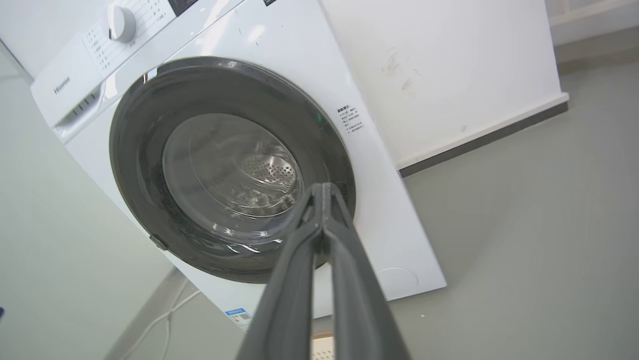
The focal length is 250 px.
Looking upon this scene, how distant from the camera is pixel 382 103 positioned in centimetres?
97.6

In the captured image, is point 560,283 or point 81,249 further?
point 81,249

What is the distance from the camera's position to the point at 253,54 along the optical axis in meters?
0.384

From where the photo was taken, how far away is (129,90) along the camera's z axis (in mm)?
403

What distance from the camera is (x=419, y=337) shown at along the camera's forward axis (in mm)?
554

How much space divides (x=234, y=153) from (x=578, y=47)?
1701 mm

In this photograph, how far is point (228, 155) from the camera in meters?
0.525

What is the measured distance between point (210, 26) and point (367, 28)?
67.0 cm

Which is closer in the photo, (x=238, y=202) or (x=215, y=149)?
(x=215, y=149)

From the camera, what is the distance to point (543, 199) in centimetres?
67.5

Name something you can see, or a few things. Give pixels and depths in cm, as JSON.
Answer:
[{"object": "door", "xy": [135, 150], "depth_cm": 46.4}]

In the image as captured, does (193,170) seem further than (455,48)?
No

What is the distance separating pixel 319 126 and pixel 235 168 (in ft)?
0.830

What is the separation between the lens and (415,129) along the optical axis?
3.311 feet

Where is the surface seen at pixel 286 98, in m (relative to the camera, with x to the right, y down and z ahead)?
(-0.046, -0.119, 0.368)

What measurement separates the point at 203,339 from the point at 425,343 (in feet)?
2.615

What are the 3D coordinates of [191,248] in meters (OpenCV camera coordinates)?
(-0.293, 0.164, 0.571)

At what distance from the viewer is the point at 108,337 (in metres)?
1.007
